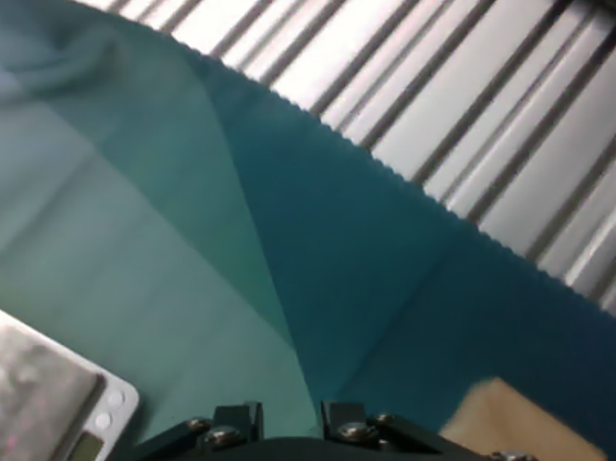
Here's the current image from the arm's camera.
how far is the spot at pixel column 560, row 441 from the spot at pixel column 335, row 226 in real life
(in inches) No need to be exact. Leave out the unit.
7

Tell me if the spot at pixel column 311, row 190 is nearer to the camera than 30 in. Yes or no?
yes

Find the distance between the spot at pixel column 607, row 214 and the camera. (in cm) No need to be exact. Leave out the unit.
41

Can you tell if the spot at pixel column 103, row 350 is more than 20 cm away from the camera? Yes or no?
yes

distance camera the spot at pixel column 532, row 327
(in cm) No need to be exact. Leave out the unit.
39

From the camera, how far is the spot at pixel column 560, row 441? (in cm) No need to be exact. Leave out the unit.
31

